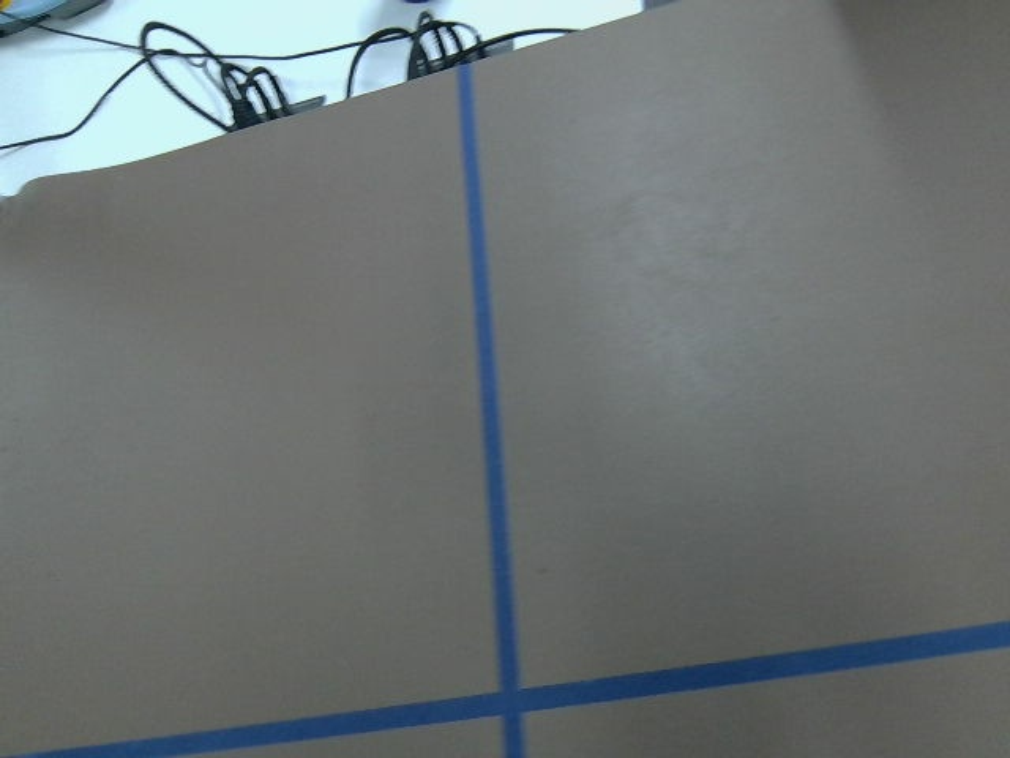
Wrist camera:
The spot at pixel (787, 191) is 0.0 cm above the table.
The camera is 36.3 cm above the table.
